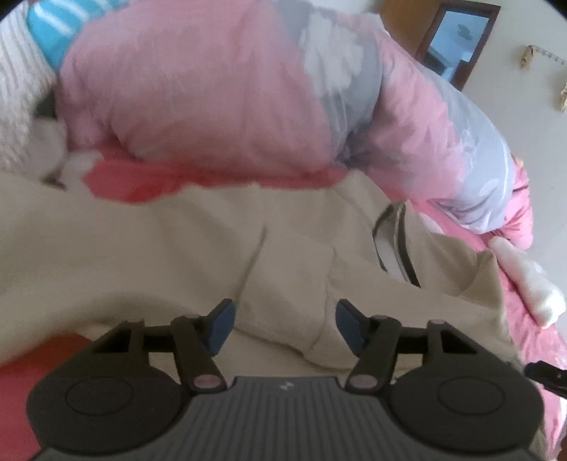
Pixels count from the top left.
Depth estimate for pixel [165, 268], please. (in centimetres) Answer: 19.4 centimetres
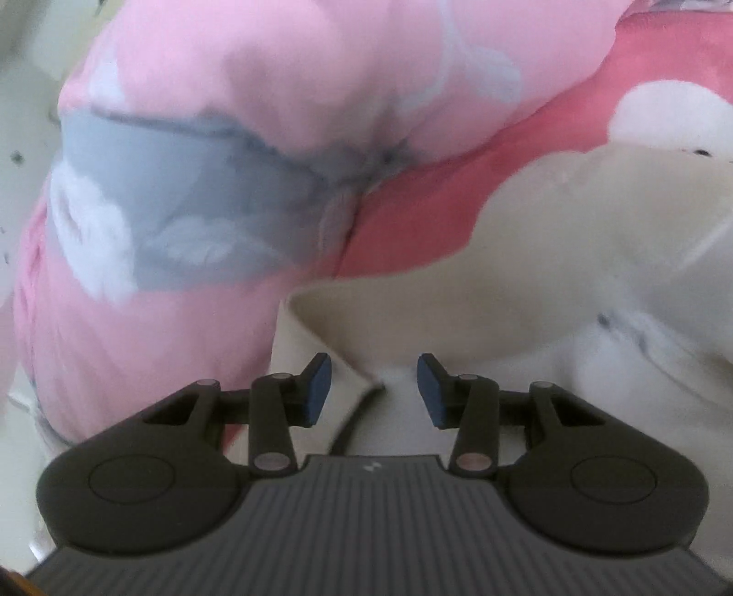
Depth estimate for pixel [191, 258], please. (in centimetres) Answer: 16.9 centimetres
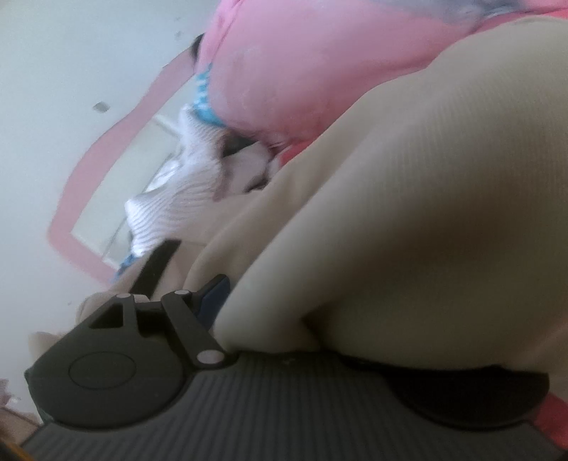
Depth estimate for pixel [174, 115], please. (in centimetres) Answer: 112.1 centimetres
